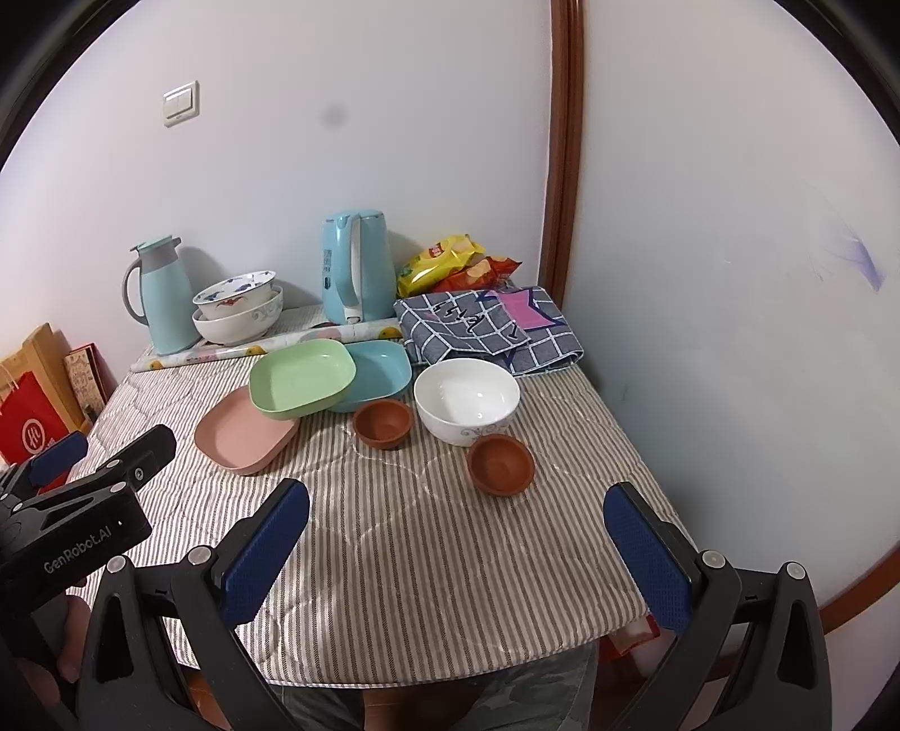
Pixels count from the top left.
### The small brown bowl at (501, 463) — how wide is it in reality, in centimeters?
~7.1 cm.

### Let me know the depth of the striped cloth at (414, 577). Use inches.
~11.0 in.

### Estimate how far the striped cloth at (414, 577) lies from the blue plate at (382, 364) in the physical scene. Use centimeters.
~32.3 cm.

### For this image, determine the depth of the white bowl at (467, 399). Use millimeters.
~440 mm.

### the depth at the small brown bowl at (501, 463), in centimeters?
~36.8 cm.

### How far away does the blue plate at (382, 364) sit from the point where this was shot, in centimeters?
~51.7 cm.

